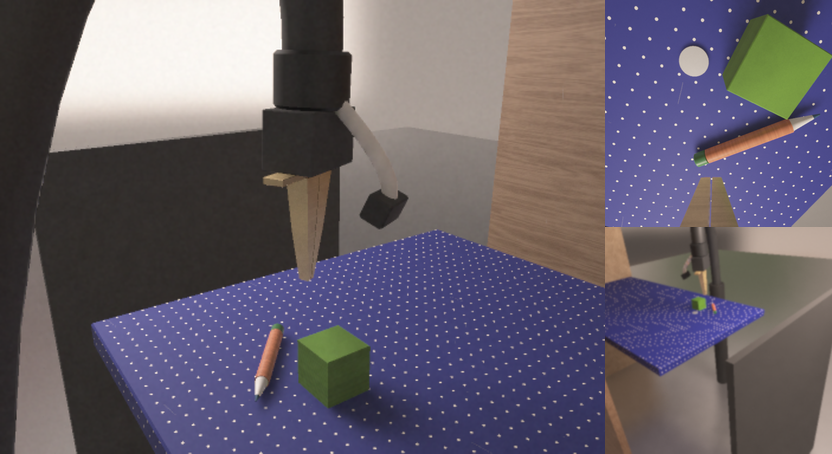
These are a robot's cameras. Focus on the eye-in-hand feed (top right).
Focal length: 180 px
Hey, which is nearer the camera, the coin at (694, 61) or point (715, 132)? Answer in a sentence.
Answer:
Of the coin at (694, 61) and point (715, 132), the one in front from the camera's view is the coin at (694, 61).
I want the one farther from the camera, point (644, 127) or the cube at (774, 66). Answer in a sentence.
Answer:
Between point (644, 127) and the cube at (774, 66), the object deeper in the scene is point (644, 127).
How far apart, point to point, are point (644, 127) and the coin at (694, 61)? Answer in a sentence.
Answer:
A string stretched from point (644, 127) to the coin at (694, 61) would measure 7.8cm.
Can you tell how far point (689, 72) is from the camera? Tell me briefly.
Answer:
From the lens, point (689, 72) is about 14.7cm away.
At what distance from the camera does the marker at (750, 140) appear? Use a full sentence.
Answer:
The distance between the camera and the marker at (750, 140) comes out to 16.4cm.
